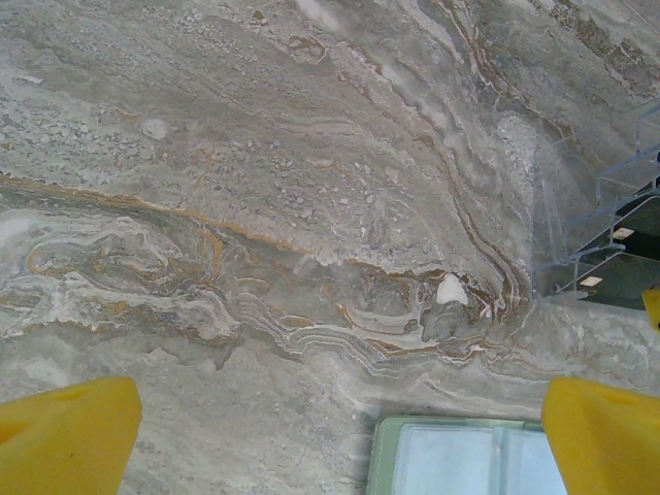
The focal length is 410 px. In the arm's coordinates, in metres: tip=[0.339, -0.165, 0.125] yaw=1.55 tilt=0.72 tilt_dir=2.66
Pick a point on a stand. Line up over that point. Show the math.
Stand: at (619, 237)
Spot straight below the gripper: (258, 360)
Error right in the picture ≈ 0.186 m
Error up in the picture ≈ 0.063 m
Picture right, in the arm's axes = (cos(yaw), sin(yaw)) = (cos(1.55), sin(1.55)) = (0.021, 1.000)
Picture up, in the arm's axes = (-sin(yaw), cos(yaw)) = (-1.000, 0.021)
Move = error right * picture right + error up * picture up = 0.186 * (0.021, 1.000) + 0.063 * (-1.000, 0.021) = (-0.059, 0.187) m
New position = tip + move = (0.339, -0.165) + (-0.059, 0.187) = (0.280, 0.022) m
Distance to move = sqrt((-0.059)^2 + 0.187^2) = 0.196 m
Already lined up (within 0.02 m)? 0.196 >= 0.02, so no
